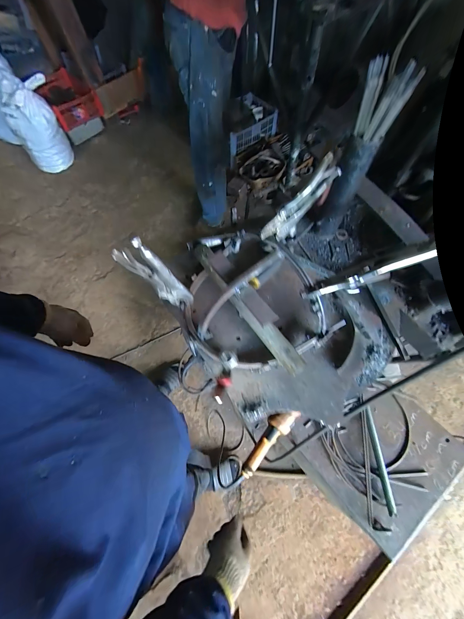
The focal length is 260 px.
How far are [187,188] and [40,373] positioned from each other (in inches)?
70.81

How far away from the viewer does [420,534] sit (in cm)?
96.6

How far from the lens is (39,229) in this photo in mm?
1619

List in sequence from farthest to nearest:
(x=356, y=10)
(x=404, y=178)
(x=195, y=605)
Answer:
(x=356, y=10) → (x=404, y=178) → (x=195, y=605)

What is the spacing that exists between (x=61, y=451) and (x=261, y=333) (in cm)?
28.8

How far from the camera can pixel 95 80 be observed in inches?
75.45

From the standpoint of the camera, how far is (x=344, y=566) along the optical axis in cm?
93.2

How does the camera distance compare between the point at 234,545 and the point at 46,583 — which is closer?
the point at 46,583

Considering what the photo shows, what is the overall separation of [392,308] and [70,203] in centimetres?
196.5

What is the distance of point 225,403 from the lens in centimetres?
116.8

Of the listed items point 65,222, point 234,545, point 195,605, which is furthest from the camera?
point 65,222

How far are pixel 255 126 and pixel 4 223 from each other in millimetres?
1782

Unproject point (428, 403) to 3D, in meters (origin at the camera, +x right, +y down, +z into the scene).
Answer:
(0.901, 0.430, 1.170)

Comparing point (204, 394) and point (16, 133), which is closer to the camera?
point (204, 394)

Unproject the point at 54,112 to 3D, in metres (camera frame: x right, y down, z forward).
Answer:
(-1.153, -1.281, 1.656)

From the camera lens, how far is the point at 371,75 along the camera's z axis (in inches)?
14.18

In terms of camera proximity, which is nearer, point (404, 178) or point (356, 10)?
point (404, 178)

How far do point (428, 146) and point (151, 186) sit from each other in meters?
1.729

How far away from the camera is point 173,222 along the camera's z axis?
5.976ft

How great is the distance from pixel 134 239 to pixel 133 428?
209mm

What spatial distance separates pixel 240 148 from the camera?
1.795 m

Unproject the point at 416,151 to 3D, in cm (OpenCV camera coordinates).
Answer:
(37.8, -32.4, 52.2)

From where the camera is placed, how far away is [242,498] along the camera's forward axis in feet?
3.366
